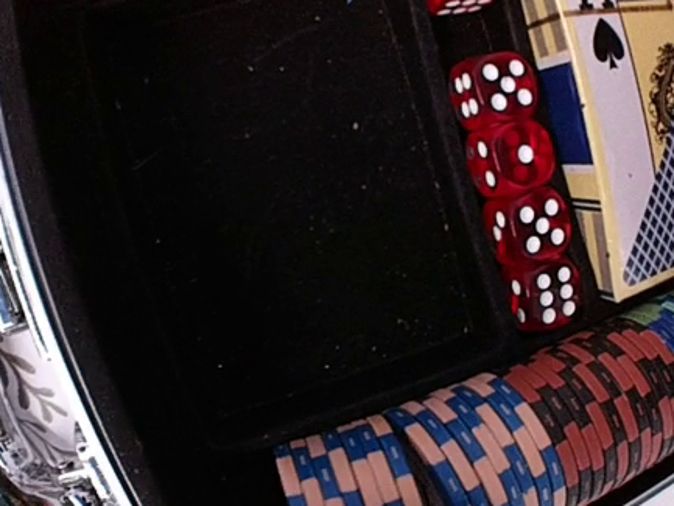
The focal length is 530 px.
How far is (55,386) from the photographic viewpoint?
0.384 ft

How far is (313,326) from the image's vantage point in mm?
121

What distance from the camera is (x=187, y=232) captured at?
0.376 ft

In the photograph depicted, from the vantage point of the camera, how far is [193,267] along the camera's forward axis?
115 millimetres

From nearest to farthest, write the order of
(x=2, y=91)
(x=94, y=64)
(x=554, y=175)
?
(x=2, y=91), (x=94, y=64), (x=554, y=175)

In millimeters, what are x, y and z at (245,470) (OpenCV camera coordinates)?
(-20, 47, 108)

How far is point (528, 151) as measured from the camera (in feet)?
0.37

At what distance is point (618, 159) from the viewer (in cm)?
10.9

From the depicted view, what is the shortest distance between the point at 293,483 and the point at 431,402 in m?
0.03

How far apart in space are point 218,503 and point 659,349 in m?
0.10

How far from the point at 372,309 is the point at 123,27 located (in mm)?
86

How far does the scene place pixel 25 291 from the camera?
0.08 metres

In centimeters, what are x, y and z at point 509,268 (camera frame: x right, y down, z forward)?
(4.0, 0.4, 11.9)

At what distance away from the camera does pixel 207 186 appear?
115 mm

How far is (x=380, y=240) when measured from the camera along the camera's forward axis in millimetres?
122

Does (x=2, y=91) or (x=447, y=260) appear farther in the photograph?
(x=447, y=260)

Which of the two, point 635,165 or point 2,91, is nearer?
point 2,91

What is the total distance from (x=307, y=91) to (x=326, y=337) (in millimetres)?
56

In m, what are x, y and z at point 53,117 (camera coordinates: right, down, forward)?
(-0.050, -0.024, 0.083)

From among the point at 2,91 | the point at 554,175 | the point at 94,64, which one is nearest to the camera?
the point at 2,91

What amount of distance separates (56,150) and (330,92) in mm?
62

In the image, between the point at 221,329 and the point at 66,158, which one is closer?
the point at 66,158

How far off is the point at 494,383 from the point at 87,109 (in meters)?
0.10
